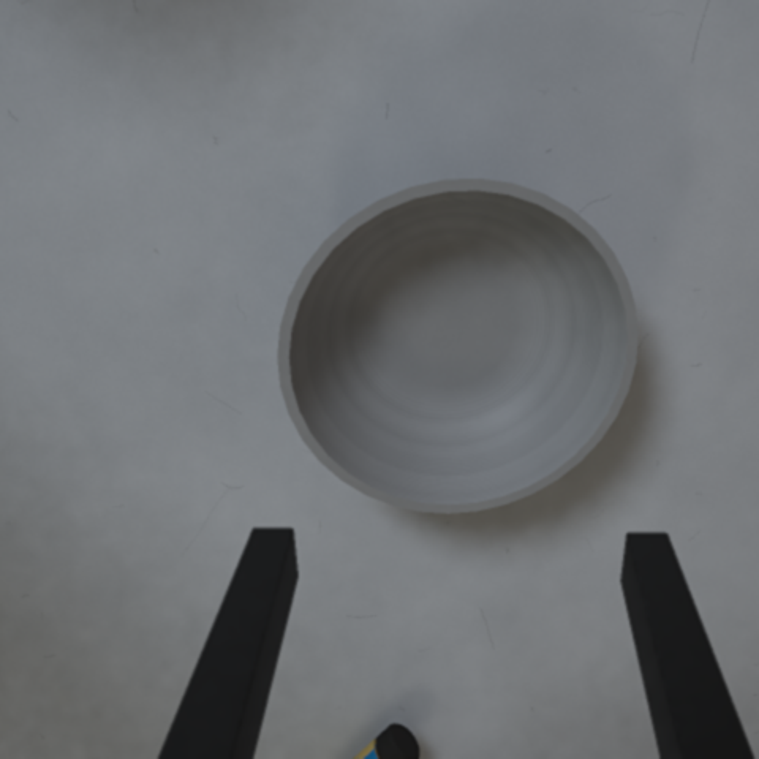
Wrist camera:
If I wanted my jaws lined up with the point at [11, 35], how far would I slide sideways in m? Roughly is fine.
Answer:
0.11m left.
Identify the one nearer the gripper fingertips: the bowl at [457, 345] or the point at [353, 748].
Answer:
The bowl.
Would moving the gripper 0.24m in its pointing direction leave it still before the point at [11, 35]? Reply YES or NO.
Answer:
NO.
